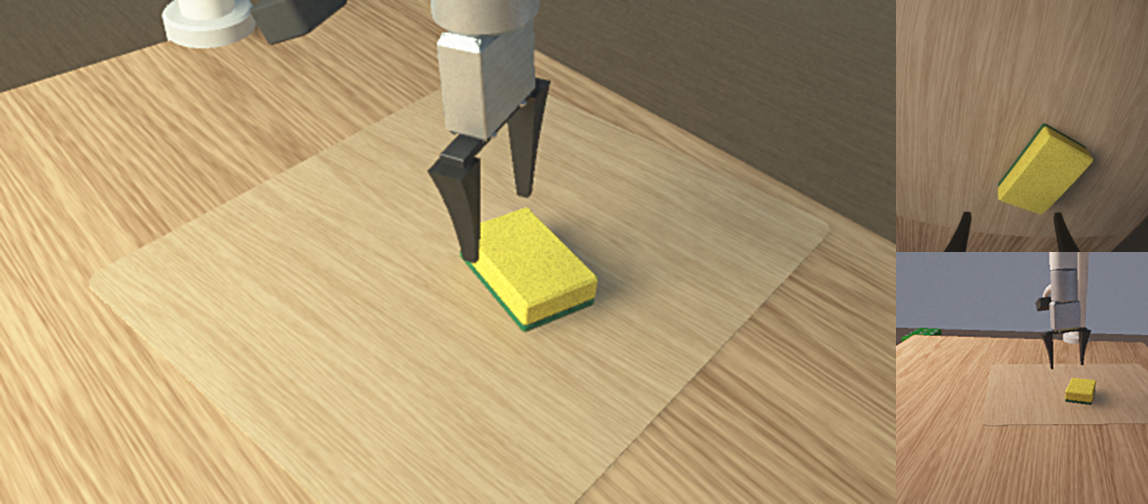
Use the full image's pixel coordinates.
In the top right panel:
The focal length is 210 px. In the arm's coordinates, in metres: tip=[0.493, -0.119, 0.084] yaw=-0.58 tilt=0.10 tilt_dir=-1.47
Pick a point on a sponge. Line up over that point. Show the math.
Sponge: pixel (1043, 170)
Where the gripper would land: (1009, 163)
Gap right in the picture ≈ 0.030 m
Gap up in the picture ≈ 0.009 m (as if seen from straight overhead; perspective puts the point's pixel below the landing spot)
Picture right, in the arm's axes = (cos(yaw), sin(yaw)) = (cos(-0.58), sin(-0.58)) = (0.836, -0.548)
Picture up, in the arm's axes = (-sin(yaw), cos(yaw)) = (0.548, 0.836)
Move = gap right × picture right + gap up × picture up = 0.030 × (0.836, -0.548) + 0.009 × (0.548, 0.836) = (0.030, -0.009) m
Target = tip + move = (0.493, -0.119) + (0.030, -0.009) = (0.523, -0.128) m
Length of the move = √(0.030² + (-0.009)²) = 0.031 m
Lined up to begin with (within 0.02 m)? 0.031 ≥ 0.02, so no
